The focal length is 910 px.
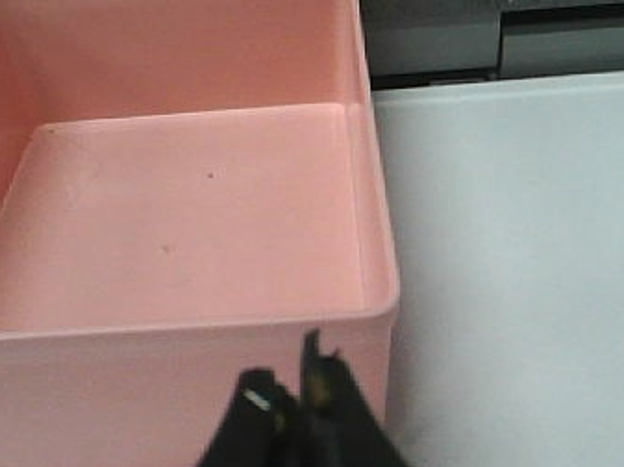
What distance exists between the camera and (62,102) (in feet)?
2.032

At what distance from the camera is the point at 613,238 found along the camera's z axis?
50.8 cm

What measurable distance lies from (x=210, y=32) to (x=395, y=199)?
0.167 m

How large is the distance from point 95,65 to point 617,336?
14.42 inches

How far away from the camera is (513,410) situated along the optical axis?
424 millimetres

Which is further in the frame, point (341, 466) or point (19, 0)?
point (19, 0)

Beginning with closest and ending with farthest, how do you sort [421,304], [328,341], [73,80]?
1. [328,341]
2. [421,304]
3. [73,80]

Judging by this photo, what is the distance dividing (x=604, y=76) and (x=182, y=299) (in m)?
0.339

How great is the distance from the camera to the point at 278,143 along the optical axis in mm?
594

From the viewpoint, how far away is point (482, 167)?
56.3cm

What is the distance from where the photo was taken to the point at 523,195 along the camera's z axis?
0.541 meters

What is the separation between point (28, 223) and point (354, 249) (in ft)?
0.651

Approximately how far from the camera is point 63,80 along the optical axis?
0.609m

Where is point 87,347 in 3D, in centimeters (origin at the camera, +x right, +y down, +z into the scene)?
(-8.3, 4.2, 33.8)

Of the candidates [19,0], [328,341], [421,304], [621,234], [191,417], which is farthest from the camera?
[19,0]

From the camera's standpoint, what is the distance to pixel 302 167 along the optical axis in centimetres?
57.1

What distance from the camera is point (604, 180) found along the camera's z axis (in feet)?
1.793

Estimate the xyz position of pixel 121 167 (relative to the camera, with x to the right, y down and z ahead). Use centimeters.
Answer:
(-12.3, -4.2, 58.3)

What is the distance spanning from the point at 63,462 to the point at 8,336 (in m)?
0.081

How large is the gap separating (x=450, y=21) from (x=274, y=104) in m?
0.132

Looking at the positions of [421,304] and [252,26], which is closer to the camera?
[421,304]

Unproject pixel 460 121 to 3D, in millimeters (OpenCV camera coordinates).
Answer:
(98, -74, 604)
